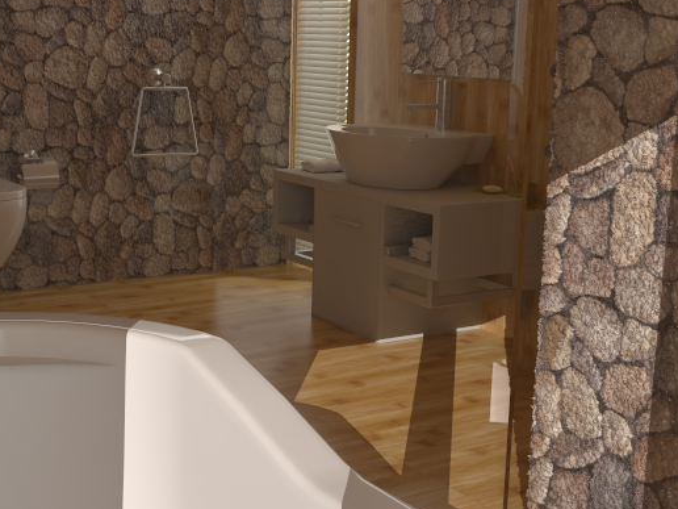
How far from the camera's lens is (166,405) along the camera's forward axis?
5.67 ft

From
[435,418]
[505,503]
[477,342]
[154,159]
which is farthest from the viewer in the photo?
[154,159]

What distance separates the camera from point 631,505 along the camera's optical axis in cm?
238

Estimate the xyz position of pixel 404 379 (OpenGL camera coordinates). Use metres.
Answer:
(0.22, -0.42, -3.95)

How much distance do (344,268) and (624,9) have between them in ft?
7.82

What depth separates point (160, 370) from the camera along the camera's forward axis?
1.73 m

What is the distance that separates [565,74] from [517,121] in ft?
2.80

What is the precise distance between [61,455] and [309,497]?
554 millimetres

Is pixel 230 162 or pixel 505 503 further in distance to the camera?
pixel 230 162

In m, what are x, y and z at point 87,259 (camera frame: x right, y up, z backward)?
(-1.13, -0.02, -5.24)

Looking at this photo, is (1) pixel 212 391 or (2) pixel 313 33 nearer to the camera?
(1) pixel 212 391

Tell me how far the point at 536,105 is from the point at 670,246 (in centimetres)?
46

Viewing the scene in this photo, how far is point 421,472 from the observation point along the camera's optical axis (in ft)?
10.2

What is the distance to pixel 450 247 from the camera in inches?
161

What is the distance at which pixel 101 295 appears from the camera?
5.06 metres

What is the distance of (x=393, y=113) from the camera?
5044 mm

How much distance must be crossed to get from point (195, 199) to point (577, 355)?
3273 mm

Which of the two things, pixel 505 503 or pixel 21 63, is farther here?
pixel 21 63

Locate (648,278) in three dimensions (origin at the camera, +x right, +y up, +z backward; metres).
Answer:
(0.61, -0.05, -2.29)

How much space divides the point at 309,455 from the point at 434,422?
2052mm

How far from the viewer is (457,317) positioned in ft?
15.1

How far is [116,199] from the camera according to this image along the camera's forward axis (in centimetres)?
527

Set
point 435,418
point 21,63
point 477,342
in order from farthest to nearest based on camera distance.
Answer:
1. point 21,63
2. point 477,342
3. point 435,418
